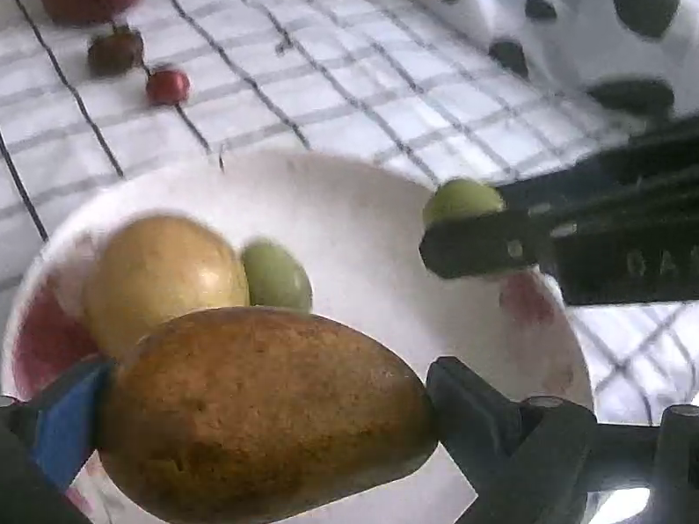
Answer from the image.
### Turn the image a quarter turn anticlockwise: which of the brown mango @ (241, 415) or the dark fruit @ (119, 50) is then nearer the left-hand edge?
The dark fruit.

### Pulled directly away from the camera, would the yellow round fruit @ (163, 268) lead the way ahead of the dark fruit @ (119, 50)?
No.

### A time-of-flight sensor at the camera times light round trips. Which gives the shorter round trip: the yellow round fruit @ (163, 268) or the brown mango @ (241, 415)?
The brown mango.

### In a horizontally mirrored copy of this shot, the dark fruit @ (119, 50) sits on which side of the brown mango @ (241, 415), left or right?
Right.

### In the picture, is moving to the dark fruit @ (119, 50) from the centre a move towards or away from the right edge?
Away from.

